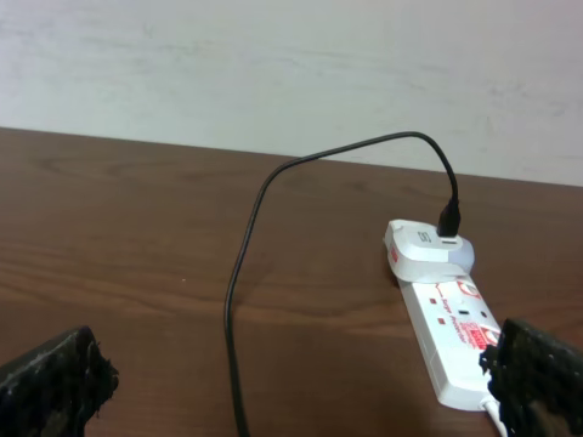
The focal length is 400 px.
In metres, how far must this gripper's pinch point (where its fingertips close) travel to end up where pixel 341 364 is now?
0.212

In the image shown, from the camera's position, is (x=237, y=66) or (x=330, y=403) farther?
(x=237, y=66)

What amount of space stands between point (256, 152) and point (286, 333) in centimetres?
36.2

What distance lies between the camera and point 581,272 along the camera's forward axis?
431 millimetres

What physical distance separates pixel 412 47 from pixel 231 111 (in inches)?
10.55

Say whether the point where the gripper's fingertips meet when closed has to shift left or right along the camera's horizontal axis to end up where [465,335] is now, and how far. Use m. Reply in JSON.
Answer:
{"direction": "right", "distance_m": 0.131}

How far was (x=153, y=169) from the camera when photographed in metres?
0.530

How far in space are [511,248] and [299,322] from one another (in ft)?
0.952

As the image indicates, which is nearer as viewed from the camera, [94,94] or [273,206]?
[273,206]

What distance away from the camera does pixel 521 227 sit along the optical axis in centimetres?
50.5

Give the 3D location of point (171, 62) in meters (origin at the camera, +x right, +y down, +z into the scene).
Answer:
(-0.167, -0.218, 0.548)

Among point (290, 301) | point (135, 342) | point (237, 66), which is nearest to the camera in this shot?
point (135, 342)

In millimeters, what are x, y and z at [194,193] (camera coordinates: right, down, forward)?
(-119, -31, 486)

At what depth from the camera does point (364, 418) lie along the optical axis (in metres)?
0.255

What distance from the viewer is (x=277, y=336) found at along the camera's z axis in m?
0.307

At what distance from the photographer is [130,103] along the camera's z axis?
1.893ft

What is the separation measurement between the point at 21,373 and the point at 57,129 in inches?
24.85

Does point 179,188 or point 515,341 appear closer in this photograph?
point 515,341

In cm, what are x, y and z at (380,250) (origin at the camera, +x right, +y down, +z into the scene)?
(9.5, 3.4, 42.1)

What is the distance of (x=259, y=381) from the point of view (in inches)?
10.66

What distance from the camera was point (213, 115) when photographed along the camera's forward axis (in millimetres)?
585

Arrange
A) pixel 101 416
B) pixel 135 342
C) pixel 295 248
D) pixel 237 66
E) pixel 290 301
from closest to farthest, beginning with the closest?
pixel 101 416 < pixel 135 342 < pixel 290 301 < pixel 295 248 < pixel 237 66

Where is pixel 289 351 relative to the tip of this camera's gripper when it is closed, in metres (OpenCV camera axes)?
(-0.001, 0.066, 0.201)

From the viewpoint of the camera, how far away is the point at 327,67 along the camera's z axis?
21.57 inches

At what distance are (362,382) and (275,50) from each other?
17.29 inches

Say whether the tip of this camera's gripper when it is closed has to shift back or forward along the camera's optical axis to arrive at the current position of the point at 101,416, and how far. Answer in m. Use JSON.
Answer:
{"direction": "forward", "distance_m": 0.143}

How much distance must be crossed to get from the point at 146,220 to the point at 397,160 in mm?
388
